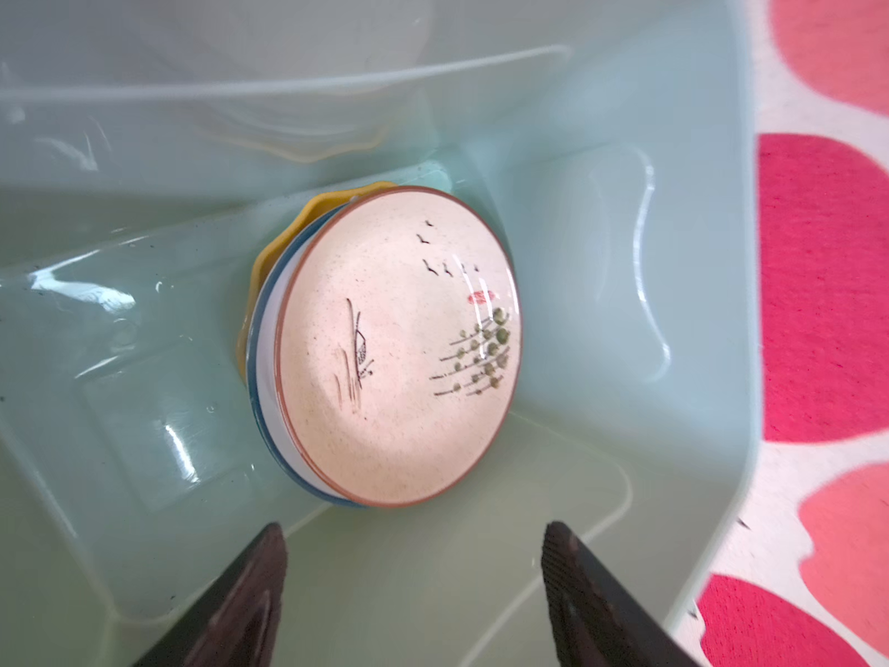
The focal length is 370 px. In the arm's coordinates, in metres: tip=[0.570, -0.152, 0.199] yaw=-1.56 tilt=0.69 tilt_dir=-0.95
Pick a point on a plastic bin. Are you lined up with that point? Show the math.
Plastic bin: at (115, 142)
Going straight down, the gripper lands at: (286, 419)
Gap right in the picture ≈ -0.058 m
Gap up in the picture ≈ 0.097 m
Picture right, in the arm's axes = (cos(yaw), sin(yaw)) = (cos(-1.56), sin(-1.56)) = (0.011, -1.000)
Picture up, in the arm's axes = (-sin(yaw), cos(yaw)) = (1.000, 0.011)
Move = gap right × picture right + gap up × picture up = -0.058 × (0.011, -1.000) + 0.097 × (1.000, 0.011) = (0.096, 0.059) m
Goal = tip + move = (0.570, -0.152) + (0.096, 0.059) = (0.666, -0.093) m
Length of the move = √(0.096² + 0.059²) = 0.113 m
Lined up (within 0.02 m)? 0.113 ≥ 0.02, so no
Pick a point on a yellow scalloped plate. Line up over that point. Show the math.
Yellow scalloped plate: at (326, 200)
Going straight down, the gripper lands at: (286, 419)
Gap right in the picture ≈ 0.040 m
Gap up in the picture ≈ 0.112 m
Picture right, in the arm's axes = (cos(yaw), sin(yaw)) = (cos(-1.56), sin(-1.56)) = (0.011, -1.000)
Picture up, in the arm's axes = (-sin(yaw), cos(yaw)) = (1.000, 0.011)
Move = gap right × picture right + gap up × picture up = 0.040 × (0.011, -1.000) + 0.112 × (1.000, 0.011) = (0.112, -0.039) m
Goal = tip + move = (0.570, -0.152) + (0.112, -0.039) = (0.682, -0.191) m
Length of the move = √(0.112² + (-0.039)²) = 0.119 m
Lined up to begin with (within 0.02 m)? 0.119 ≥ 0.02, so no
